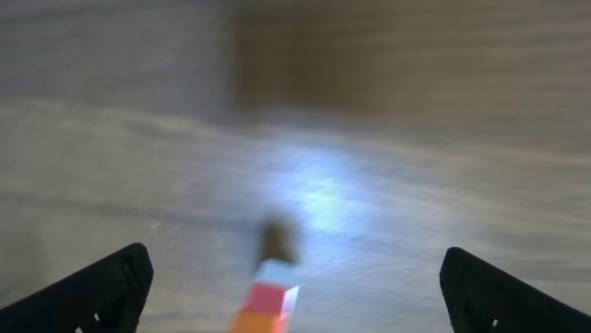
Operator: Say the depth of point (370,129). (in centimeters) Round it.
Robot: roughly 20 cm
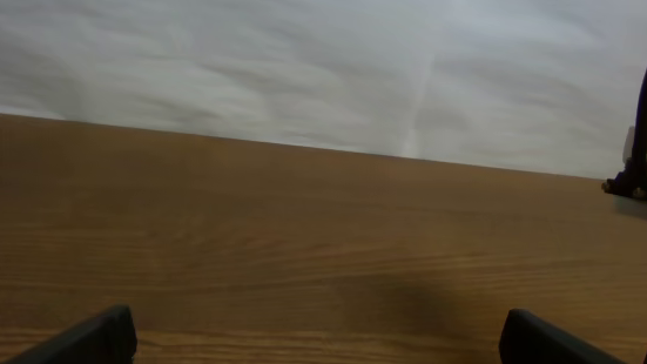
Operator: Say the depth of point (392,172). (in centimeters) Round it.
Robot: roughly 62 cm
